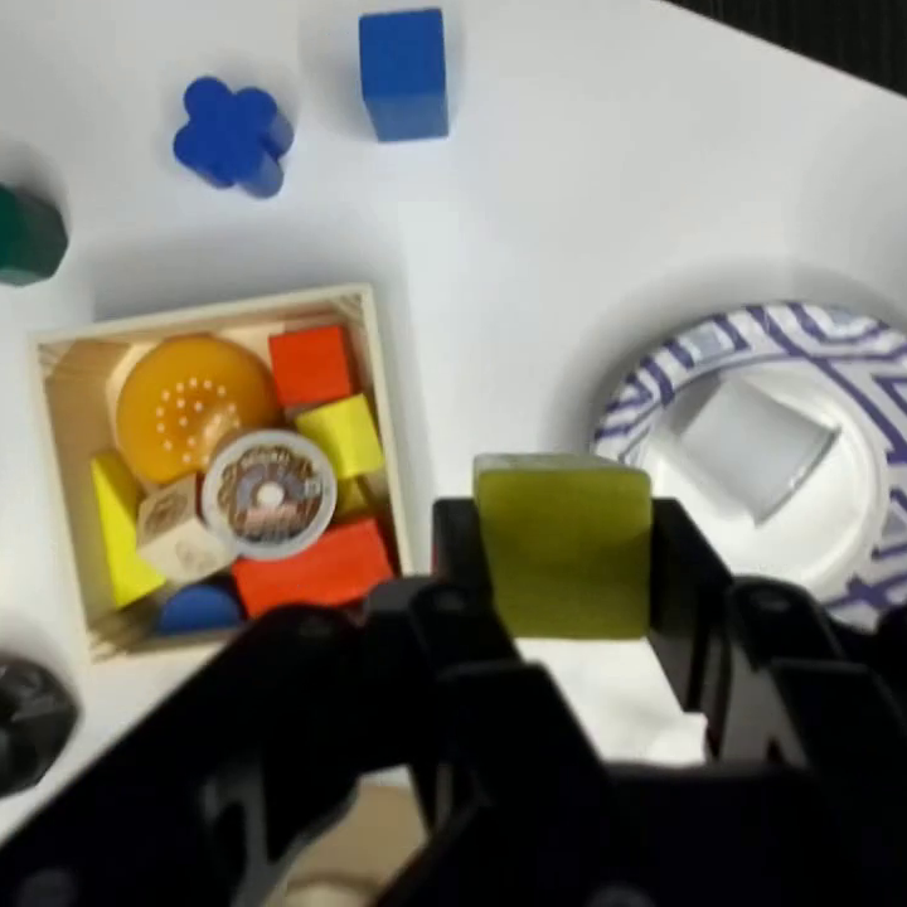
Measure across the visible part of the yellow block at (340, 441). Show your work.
True span ≈ 3.0 cm
Endpoints: (328, 405), (352, 476)
Span in pixels = √((352 − 328)² + (476 − 405)²) = 75 px
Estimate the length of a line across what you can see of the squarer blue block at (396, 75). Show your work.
True span ≈ 3.0 cm
Endpoints: (360, 78), (445, 72)
Span in pixels = √((445 − 360)² + (78 − 72)²) = 85 px
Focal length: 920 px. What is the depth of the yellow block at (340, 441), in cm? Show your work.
Depth = focal length × true span ÷ span in pixels = 920 × 3.0 ÷ 75 = 36.8 cm
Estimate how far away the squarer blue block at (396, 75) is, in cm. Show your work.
Depth = focal length × true span ÷ span in pixels = 920 × 3.0 ÷ 85 = 32.5 cm
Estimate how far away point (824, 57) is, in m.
1.109
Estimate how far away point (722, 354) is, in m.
0.361
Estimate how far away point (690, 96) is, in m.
0.380
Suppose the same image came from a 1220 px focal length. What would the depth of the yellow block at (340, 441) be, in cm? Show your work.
Depth = focal length × true span ÷ span in pixels = 1220 × 3.0 ÷ 75 = 48.8 cm
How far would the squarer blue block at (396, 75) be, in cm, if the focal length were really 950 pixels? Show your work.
Depth = focal length × true span ÷ span in pixels = 950 × 3.0 ÷ 85 = 33.5 cm
